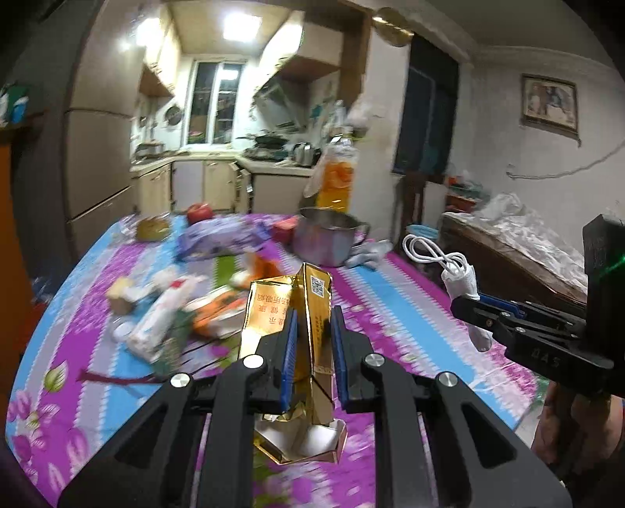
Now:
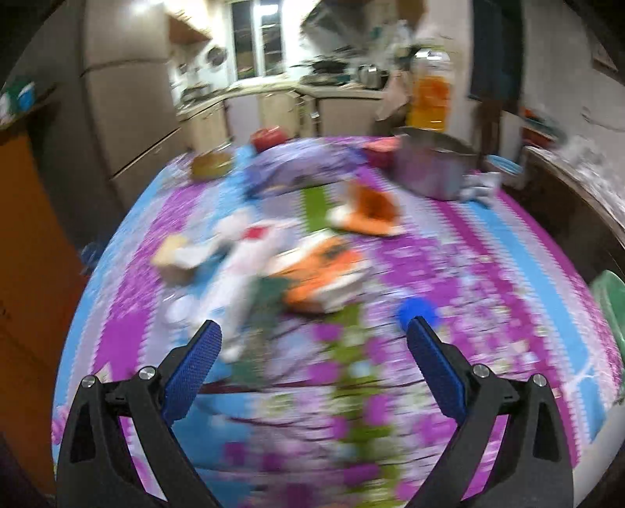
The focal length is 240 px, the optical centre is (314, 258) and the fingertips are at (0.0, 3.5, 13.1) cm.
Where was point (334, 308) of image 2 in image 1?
[225, 335]
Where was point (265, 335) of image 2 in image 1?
[177, 345]
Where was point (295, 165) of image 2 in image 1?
[214, 238]
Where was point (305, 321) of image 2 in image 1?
[206, 343]
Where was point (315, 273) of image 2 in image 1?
[213, 311]
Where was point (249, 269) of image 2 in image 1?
[172, 306]
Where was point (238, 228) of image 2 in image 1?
[167, 280]
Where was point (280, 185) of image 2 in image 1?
[201, 252]
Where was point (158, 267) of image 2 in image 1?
[109, 299]
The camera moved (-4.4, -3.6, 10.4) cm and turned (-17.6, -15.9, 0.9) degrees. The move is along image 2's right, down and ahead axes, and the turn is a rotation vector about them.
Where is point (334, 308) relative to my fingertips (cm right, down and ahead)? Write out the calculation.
In image 1: (225, 335)
Lens distortion: too large to triangulate
Estimated depth ≈ 19.7 cm
Right of the camera = (x − centre x) × depth / focal length = (334 − 314) × 19.7 / 240 = 1.6 cm
Down from the camera = (y − centre y) × depth / focal length = (308 − 258) × 19.7 / 240 = 4.1 cm
From the fingertips = (right, down, depth) − fingertips = (1.6, 4.1, 19.7) − (0.0, 3.5, 13.1) = (1.6, 0.6, 6.6) cm
Between the fingers? no
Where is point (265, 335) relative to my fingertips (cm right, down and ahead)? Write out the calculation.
In image 1: (177, 345)
Lens distortion: too large to triangulate
Estimated depth ≈ 17.2 cm
Right of the camera ≈ -3.7 cm
Down from the camera ≈ 5.8 cm
From the fingertips = (right, down, depth) − fingertips = (-3.7, 5.8, 17.2) − (0.0, 3.5, 13.1) = (-3.7, 2.3, 4.1) cm
Between the fingers? no
